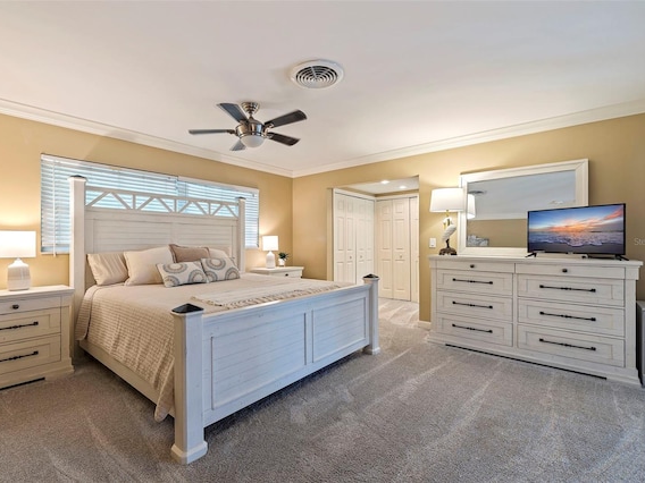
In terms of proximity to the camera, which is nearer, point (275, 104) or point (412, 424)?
point (412, 424)

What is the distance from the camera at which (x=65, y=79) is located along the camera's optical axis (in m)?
2.37

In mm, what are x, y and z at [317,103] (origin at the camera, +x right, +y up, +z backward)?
(-51, 1254, -2872)

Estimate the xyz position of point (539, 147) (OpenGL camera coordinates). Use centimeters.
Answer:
(232, 100, -348)

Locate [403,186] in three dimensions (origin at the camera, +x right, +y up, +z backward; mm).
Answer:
(1505, 1027, -5956)

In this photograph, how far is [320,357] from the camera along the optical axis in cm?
269

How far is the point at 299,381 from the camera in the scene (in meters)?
2.62

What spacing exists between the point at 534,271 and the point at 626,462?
1679 mm

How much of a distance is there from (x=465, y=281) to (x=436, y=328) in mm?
627

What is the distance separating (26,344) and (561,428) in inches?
156

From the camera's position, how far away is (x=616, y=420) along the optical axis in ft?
6.99

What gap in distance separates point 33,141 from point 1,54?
1.09m

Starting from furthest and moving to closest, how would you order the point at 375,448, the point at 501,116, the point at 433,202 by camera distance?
the point at 433,202 > the point at 501,116 > the point at 375,448

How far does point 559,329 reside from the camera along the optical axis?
2976 millimetres

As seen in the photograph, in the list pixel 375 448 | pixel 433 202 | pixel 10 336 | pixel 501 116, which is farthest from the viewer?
pixel 433 202

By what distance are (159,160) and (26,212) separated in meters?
1.45

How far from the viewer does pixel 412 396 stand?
2404mm

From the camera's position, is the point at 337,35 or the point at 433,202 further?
the point at 433,202

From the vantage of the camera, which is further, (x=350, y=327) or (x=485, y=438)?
(x=350, y=327)

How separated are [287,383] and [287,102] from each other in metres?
2.37

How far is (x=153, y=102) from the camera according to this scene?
2.79m

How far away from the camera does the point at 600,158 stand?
318 cm

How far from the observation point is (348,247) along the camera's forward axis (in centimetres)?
588
